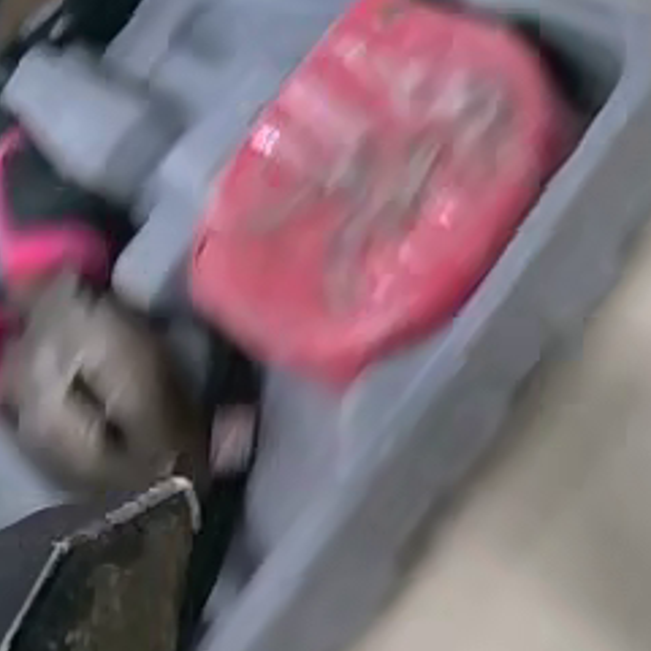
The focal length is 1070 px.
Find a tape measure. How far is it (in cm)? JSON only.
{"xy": [372, 174], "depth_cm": 15.2}
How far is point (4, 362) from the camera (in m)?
0.18
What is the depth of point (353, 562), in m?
0.14
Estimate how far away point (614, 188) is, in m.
0.14
